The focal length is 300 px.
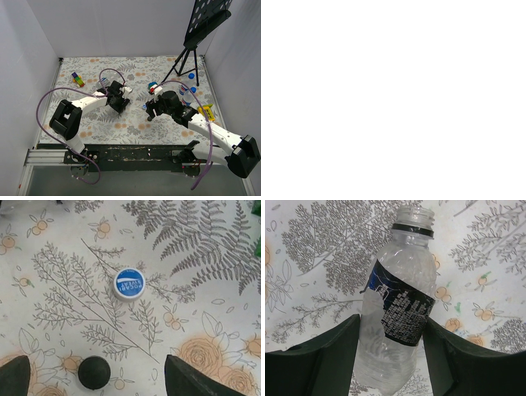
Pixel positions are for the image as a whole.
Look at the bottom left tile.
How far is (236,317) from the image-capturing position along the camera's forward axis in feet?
0.943

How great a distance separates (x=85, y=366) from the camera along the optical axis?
25.9 centimetres

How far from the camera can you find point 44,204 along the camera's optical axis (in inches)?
10.93

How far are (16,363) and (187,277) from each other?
202mm

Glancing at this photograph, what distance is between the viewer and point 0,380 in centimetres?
10.1

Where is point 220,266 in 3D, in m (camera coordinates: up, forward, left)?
(0.030, 0.295, -0.085)

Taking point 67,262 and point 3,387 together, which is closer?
point 3,387

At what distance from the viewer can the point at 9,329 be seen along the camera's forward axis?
0.268 m

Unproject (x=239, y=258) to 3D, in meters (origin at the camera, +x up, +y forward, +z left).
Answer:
(0.037, 0.298, -0.103)

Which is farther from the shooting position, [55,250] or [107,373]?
[55,250]

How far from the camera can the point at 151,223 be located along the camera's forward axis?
29.7cm

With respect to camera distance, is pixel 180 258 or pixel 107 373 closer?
pixel 107 373

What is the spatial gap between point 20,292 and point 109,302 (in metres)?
0.086

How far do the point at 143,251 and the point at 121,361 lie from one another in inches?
4.19

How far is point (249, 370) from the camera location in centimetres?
28.0

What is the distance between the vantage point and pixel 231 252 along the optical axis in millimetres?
298

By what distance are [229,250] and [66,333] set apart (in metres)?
0.175
